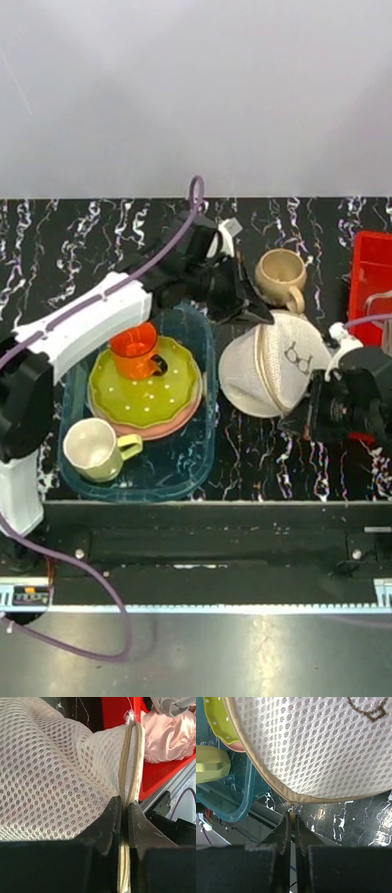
Euclidean distance, fingertips → the pink garment at 173,740? No need to be exact.
roughly 0.31 metres

